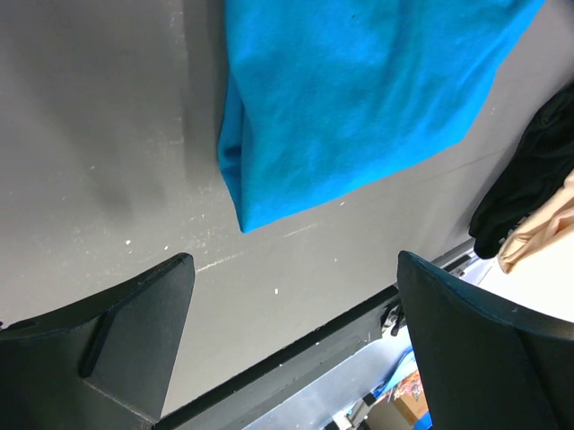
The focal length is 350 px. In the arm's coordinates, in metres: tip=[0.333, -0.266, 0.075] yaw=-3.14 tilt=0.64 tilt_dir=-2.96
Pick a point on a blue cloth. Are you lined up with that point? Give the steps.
Blue cloth: pixel (350, 91)
Going straight down, the gripper lands at: (262, 226)
Offset right in the image ~ 0.051 m
Offset up in the image ~ 0.050 m
Image right, in the arm's axes = (cos(yaw), sin(yaw)) = (cos(-3.14), sin(-3.14)) = (-1.000, -0.002)
Image up, in the arm's axes = (-sin(yaw), cos(yaw)) = (0.002, -1.000)
Move = offset right * image right + offset up * image up = 0.051 * (-1.000, -0.002) + 0.050 * (0.002, -1.000) = (-0.051, -0.050) m
Target = tip + move = (0.333, -0.266) + (-0.051, -0.050) = (0.282, -0.316) m
Distance to move = sqrt((-0.051)**2 + (-0.050)**2) = 0.071 m
Lined up (within 0.02 m)? 0.071 >= 0.02, so no
